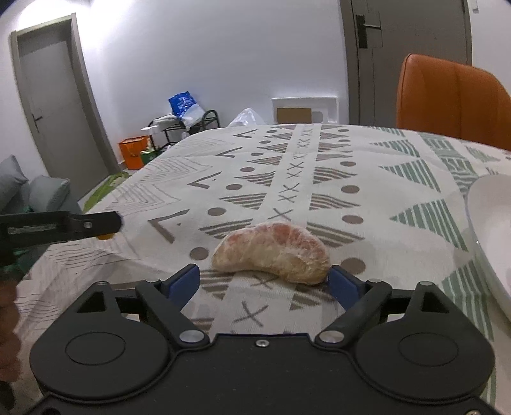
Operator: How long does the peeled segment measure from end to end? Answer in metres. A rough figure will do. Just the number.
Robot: 0.08
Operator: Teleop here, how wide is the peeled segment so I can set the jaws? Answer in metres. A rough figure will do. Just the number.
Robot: 0.03
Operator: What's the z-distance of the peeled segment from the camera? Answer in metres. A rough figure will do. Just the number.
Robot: 0.15
